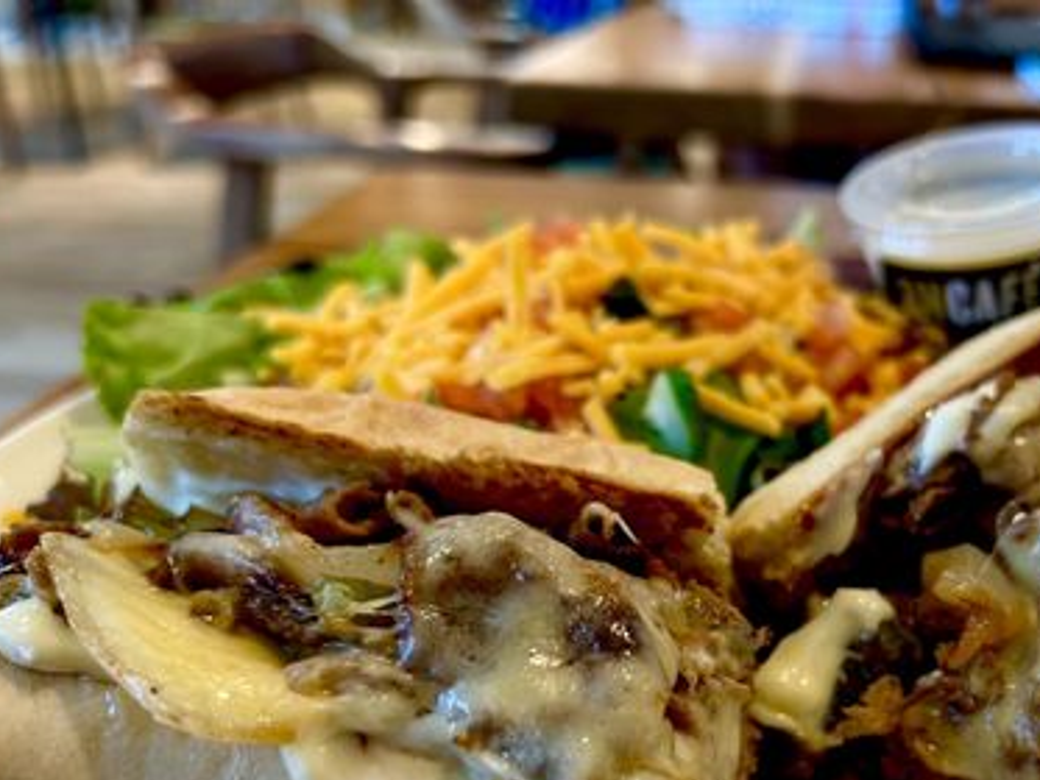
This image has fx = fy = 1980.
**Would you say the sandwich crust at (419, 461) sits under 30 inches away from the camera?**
Yes

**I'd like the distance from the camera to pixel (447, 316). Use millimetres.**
401 millimetres

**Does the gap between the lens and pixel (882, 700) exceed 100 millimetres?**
Yes

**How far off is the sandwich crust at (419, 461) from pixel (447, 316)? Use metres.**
0.111 metres

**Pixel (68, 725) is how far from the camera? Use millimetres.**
278 millimetres

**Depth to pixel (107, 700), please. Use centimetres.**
27.8 centimetres

